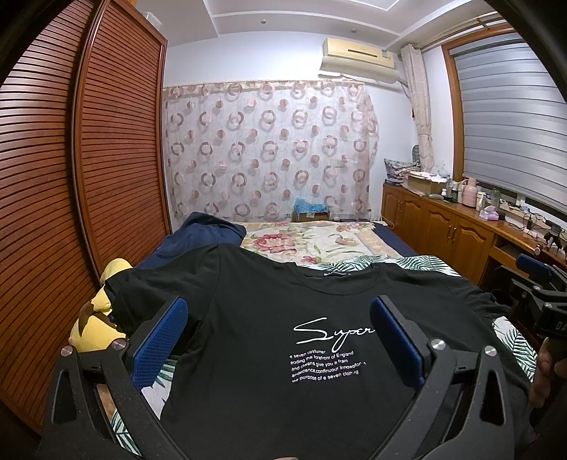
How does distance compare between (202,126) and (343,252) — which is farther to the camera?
(202,126)

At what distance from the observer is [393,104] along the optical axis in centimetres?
187.6

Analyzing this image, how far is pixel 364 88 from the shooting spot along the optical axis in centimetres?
180.1

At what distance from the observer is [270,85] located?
1.776 meters

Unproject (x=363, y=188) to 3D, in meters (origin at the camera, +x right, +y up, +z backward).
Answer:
(0.896, 0.542, -2.173)

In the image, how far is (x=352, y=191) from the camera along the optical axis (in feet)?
7.161

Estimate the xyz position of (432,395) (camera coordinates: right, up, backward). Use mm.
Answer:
(45, -46, -40)

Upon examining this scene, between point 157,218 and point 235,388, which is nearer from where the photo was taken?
point 235,388

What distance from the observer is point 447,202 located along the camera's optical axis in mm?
1384

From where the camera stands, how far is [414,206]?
1.712 meters

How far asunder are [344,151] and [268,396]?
223.5 centimetres

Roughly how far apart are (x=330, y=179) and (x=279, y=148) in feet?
1.994

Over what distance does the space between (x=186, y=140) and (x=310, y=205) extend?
1.407 m

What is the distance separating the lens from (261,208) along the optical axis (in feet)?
7.210

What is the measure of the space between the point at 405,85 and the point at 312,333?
2.776 metres

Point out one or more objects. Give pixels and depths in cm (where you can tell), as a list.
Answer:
- shirt (269, 354): 25.0 cm
- yellow plush (96, 326)
- blue garment (202, 234): 39.6 cm
- wardrobe (89, 159)

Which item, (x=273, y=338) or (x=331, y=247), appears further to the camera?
(x=331, y=247)

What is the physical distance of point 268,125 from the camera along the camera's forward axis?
1925 mm
